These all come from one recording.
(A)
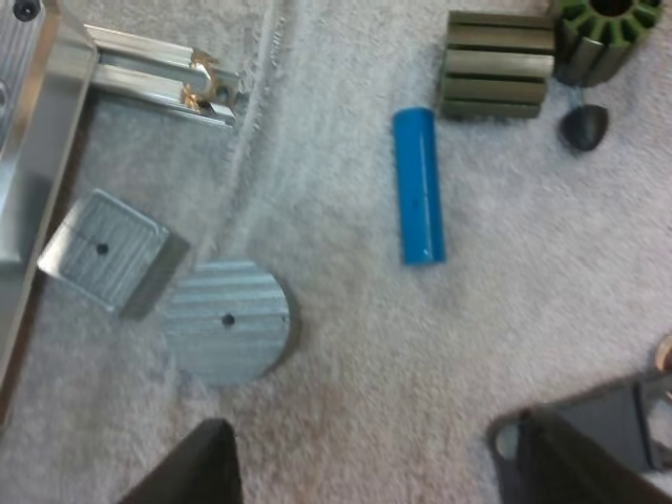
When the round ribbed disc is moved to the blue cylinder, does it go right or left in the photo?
Right
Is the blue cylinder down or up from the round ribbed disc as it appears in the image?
Up
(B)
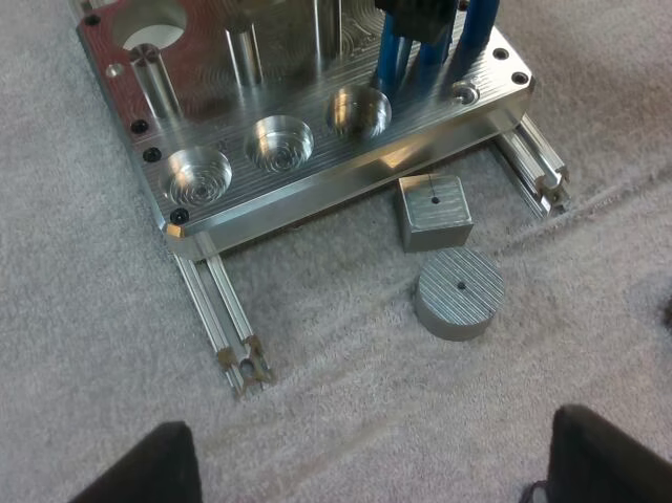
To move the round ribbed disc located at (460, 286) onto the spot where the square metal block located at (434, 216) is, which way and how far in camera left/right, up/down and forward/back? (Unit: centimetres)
1.2 cm left, 4.1 cm up, 1.9 cm forward
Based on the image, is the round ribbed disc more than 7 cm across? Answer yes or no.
No
